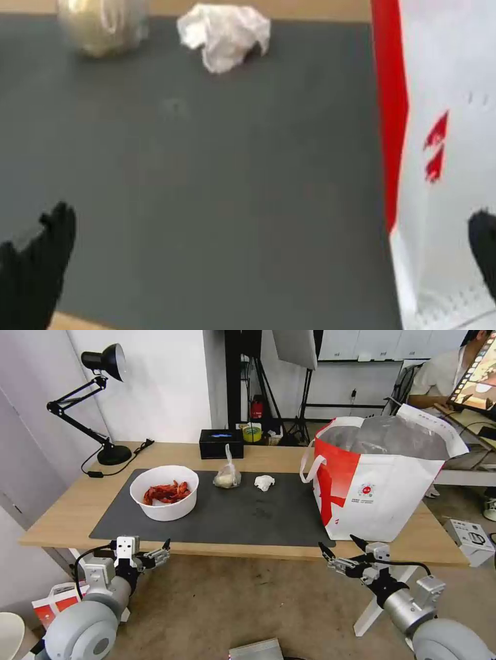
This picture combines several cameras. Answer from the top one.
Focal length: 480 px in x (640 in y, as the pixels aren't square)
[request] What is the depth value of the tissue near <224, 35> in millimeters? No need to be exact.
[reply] 467 millimeters, roughly.
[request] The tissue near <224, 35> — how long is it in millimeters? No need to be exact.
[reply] It comes to about 92 millimeters.
